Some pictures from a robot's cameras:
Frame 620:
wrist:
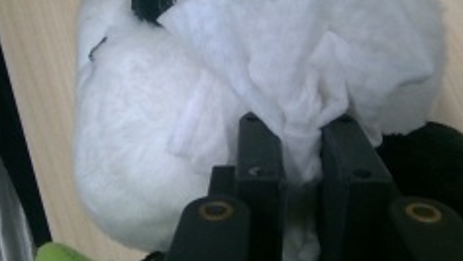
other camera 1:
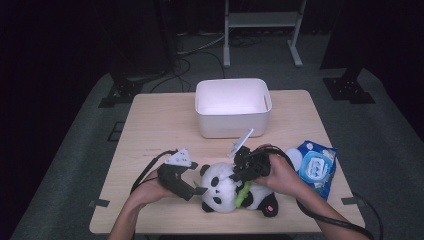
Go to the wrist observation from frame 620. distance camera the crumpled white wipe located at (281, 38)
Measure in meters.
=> 0.091
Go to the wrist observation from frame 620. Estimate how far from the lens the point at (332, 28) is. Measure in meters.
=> 0.092
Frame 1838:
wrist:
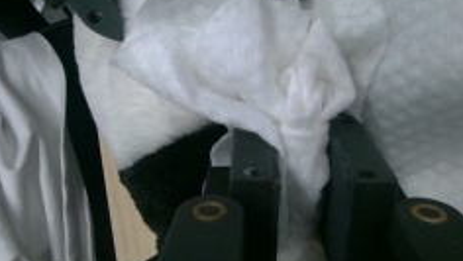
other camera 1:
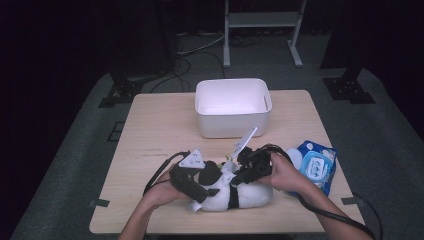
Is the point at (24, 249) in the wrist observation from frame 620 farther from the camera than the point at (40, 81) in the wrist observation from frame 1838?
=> no
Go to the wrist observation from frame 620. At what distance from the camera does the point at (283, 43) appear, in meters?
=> 0.091
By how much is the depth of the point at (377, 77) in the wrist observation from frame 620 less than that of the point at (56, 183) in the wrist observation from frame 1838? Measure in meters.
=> 0.210
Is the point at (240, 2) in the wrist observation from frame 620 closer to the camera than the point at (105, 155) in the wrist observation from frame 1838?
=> yes
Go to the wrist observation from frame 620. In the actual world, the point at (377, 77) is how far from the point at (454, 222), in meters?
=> 0.038
